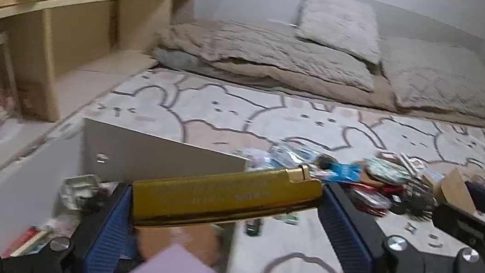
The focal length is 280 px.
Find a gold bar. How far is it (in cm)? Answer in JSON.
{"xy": [231, 196], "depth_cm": 10.7}
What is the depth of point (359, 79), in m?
0.973
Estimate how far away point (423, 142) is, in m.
0.722
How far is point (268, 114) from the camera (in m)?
0.809
